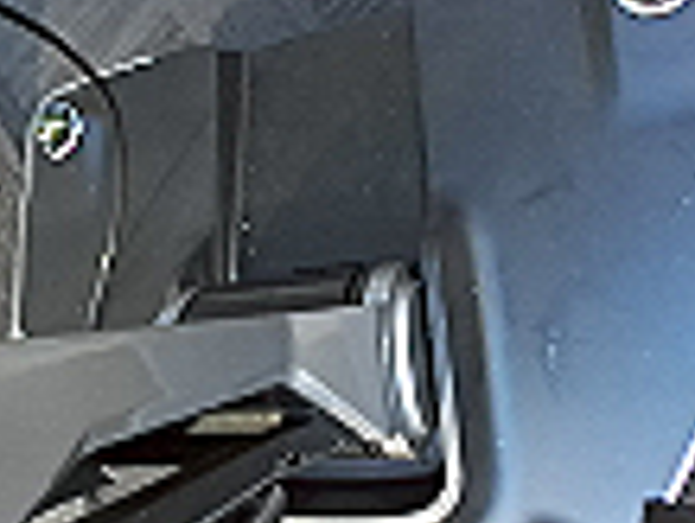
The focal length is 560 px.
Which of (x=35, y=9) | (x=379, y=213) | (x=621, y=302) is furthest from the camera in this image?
(x=35, y=9)

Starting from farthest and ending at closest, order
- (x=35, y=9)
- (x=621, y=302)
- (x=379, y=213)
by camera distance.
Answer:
(x=35, y=9), (x=379, y=213), (x=621, y=302)

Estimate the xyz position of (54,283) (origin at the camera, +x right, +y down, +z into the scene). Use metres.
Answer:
(-0.274, 0.021, 0.531)

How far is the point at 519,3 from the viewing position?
40.3cm

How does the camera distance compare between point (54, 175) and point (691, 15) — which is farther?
point (54, 175)

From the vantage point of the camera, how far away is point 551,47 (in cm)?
38.8

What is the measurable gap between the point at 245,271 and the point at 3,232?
68.5 centimetres

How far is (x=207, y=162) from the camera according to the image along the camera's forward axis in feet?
1.62

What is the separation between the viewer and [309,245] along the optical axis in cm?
46.7

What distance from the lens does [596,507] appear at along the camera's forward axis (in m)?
0.32

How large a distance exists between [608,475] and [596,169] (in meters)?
0.19

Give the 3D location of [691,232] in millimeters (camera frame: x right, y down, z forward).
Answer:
(212, -18, 333)

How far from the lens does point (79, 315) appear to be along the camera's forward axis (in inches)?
20.21

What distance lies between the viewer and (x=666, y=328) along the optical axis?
1.084 ft

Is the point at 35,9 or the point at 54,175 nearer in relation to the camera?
the point at 54,175

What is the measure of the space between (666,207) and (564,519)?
7.90 inches

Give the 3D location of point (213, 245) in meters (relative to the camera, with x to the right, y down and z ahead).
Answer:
(-0.114, -0.014, 0.479)

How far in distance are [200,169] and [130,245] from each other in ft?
0.31

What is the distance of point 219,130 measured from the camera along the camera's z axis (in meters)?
0.50

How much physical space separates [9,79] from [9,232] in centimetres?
26.5

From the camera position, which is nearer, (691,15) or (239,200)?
(691,15)

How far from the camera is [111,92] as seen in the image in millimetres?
547

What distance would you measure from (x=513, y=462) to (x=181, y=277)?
0.30m
